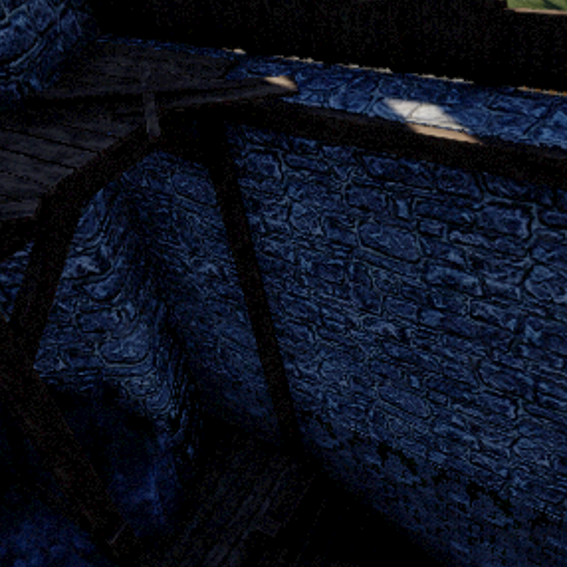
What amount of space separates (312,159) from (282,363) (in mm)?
4375

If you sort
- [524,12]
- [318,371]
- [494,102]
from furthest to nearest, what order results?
[318,371] → [494,102] → [524,12]

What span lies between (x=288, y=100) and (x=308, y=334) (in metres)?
3.98

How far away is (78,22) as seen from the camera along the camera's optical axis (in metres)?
8.49

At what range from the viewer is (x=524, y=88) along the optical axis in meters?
6.15

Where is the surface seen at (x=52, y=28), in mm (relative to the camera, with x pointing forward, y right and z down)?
(7803, -2879, -3213)

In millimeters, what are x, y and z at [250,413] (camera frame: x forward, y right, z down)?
(12559, -550, 2321)

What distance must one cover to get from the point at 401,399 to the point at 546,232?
4.07 m

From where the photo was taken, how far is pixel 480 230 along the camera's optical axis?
256 inches

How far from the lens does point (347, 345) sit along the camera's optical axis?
9.28 m

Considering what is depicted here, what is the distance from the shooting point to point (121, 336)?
1005 centimetres

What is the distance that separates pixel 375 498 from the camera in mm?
11950

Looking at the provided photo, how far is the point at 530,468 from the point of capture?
28.8ft

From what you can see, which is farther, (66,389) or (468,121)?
(66,389)

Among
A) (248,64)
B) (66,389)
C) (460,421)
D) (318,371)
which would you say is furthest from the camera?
(66,389)

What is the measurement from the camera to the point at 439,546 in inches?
464

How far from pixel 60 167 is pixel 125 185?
11.6 ft

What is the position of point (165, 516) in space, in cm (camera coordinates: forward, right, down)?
(1188, -194, 384)

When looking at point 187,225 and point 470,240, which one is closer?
point 470,240

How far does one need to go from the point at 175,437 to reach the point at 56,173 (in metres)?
6.75

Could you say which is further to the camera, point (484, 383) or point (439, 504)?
point (439, 504)

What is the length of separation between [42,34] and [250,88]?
2.78 meters

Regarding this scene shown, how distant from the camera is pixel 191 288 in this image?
10725mm
